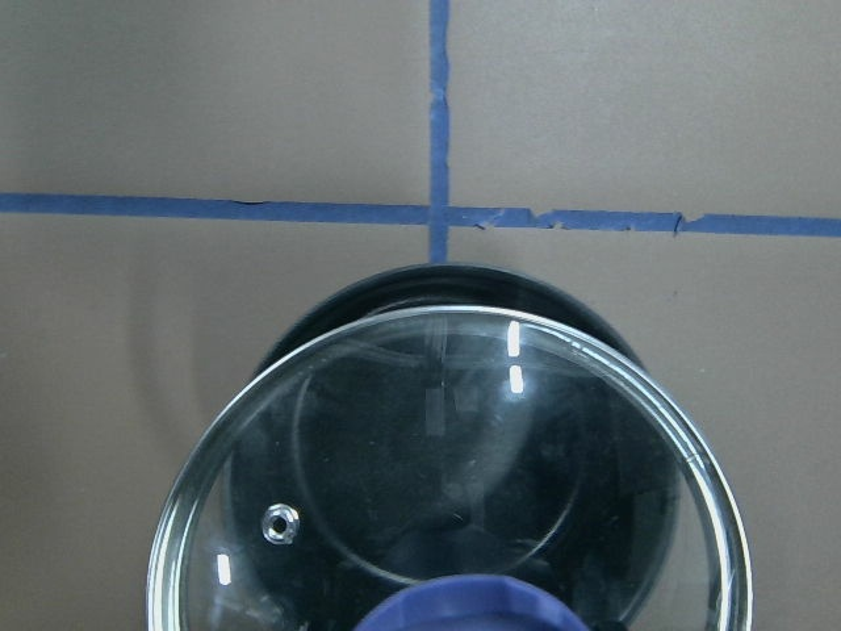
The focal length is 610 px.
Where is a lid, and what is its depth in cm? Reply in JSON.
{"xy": [568, 487], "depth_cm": 24.5}
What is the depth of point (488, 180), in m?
0.315
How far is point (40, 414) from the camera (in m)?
0.312
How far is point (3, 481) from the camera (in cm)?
31.2
